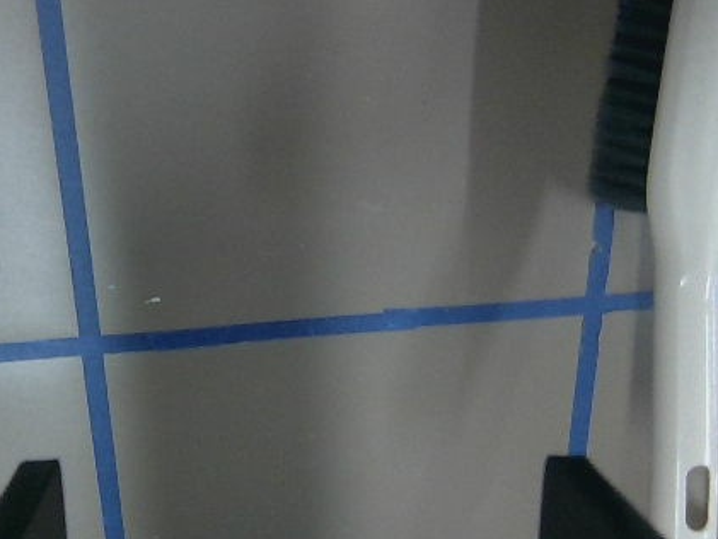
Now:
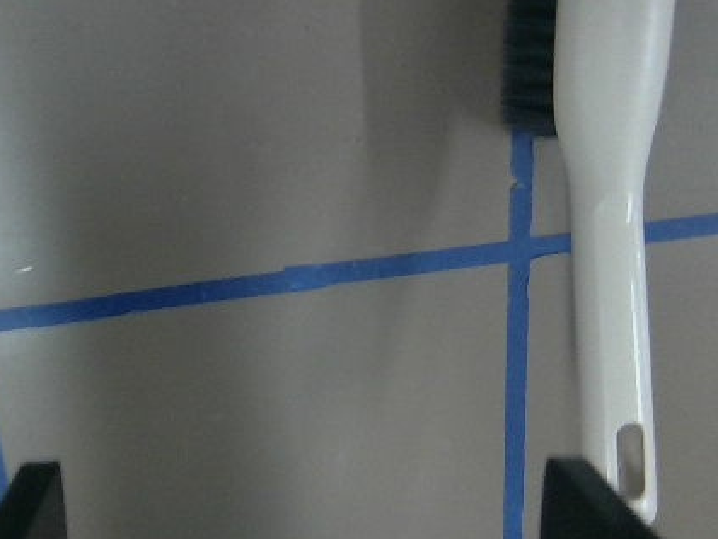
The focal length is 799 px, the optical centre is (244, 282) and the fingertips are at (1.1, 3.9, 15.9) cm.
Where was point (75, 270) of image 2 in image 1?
[197, 303]
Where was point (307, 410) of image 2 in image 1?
[392, 435]
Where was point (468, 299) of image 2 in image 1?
[544, 344]
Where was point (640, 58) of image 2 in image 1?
out of view
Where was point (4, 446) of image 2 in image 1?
[118, 453]
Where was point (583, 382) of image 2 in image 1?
[657, 428]
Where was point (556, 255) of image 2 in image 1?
[627, 310]
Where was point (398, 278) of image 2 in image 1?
[484, 324]
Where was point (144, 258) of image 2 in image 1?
[259, 295]
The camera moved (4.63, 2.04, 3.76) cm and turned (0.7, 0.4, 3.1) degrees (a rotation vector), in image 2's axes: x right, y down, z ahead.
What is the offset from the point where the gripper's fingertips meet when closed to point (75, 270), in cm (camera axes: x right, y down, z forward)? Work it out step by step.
In image 1: (197, 303)
Lens distortion: small
Without the rotation = (197, 303) rotated by (-0.7, -0.4, -3.1) degrees = (193, 315)
Parallax in x = 193 - 75 = 118 px
Pixels from centre = 193 - 244 = -51 px
Depth = (focal length * move right - pixels from centre * move ahead) / parallax = (799 * 4.63 - (-51) * 3.76) / 118 = (3699.37 - (-191.76)) / 118 = 3891.13 / 118 = 33.0 cm
Right of the camera = (x - centre x) * depth / focal length = (75 - 244) * 33.0 / 799 = -7.0 cm
Down from the camera = (y - centre y) * depth / focal length = (270 - 282) * 33.0 / 799 = -0.5 cm
From the fingertips = (right, down, depth) - fingertips = (-7.0, -0.5, 33.0) - (1.1, 3.9, 15.9) = (-8.1, -4.4, 17.1) cm
Between the fingers? no
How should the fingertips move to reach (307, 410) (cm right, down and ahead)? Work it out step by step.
In image 1: (392, 435)
Lens distortion: small
Without the rotation = (392, 435) rotated by (-0.7, -0.4, -3.1) degrees = (395, 437)
Parallax in x = 395 - 307 = 88 px
Pixels from centre = 395 - 244 = 151 px
Depth = (focal length * move right - pixels from centre * move ahead) / parallax = (799 * 4.63 - 151 * 3.76) / 88 = (3699.37 - 567.76) / 88 = 3131.61 / 88 = 35.6 cm
Right of the camera = (x - centre x) * depth / focal length = (307 - 244) * 35.6 / 799 = 2.8 cm
Down from the camera = (y - centre y) * depth / focal length = (410 - 282) * 35.6 / 799 = 5.7 cm
From the fingertips = (right, down, depth) - fingertips = (2.8, 5.7, 35.6) - (1.1, 3.9, 15.9) = (1.7, 1.8, 19.7) cm
Between the fingers? no
